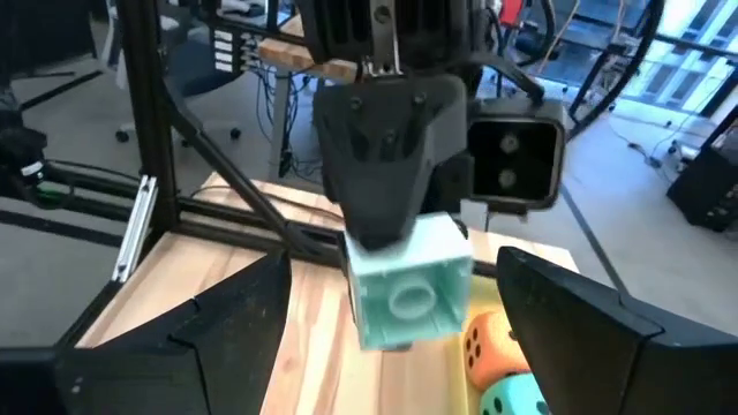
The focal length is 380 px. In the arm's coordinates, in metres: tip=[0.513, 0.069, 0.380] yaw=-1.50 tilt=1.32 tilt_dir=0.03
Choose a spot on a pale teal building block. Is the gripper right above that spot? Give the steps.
Pale teal building block: pixel (411, 277)
Spot straight below the gripper: (402, 269)
Gap right in the image: about 0.000 m
Gap up in the image: about -0.009 m
Image right, in the arm's axes = (cos(yaw), sin(yaw)) = (cos(-1.50), sin(-1.50)) = (0.071, -0.997)
Image up, in the arm's axes = (-sin(yaw), cos(yaw)) = (0.997, 0.071)
Move = gap right * image right + gap up * image up = 0.000 * (0.071, -0.997) + (-0.009) * (0.997, 0.071) = (-0.009, -0.001) m
New position = tip + move = (0.513, 0.069) + (-0.009, -0.001) = (0.504, 0.068) m
Distance to move = sqrt((-0.009)^2 + (-0.001)^2) = 0.009 m
Lined up (within 0.02 m)? 0.009 < 0.02, so yes
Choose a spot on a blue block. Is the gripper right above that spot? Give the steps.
Blue block: pixel (513, 398)
Spot straight below the gripper: (402, 269)
Gap right in the image: about 0.208 m
Gap up in the image: about 0.139 m (as if seen from straight overhead; perspective puts the point's pixel below the landing spot)
Image right, in the arm's axes = (cos(yaw), sin(yaw)) = (cos(-1.50), sin(-1.50)) = (0.071, -0.997)
Image up, in the arm's axes = (-sin(yaw), cos(yaw)) = (0.997, 0.071)
Move = gap right * image right + gap up * image up = 0.208 * (0.071, -0.997) + 0.139 * (0.997, 0.071) = (0.153, -0.198) m
New position = tip + move = (0.513, 0.069) + (0.153, -0.198) = (0.666, -0.129) m
Distance to move = sqrt(0.153^2 + (-0.198)^2) = 0.250 m
Lined up (within 0.02 m)? 0.250 >= 0.02, so no
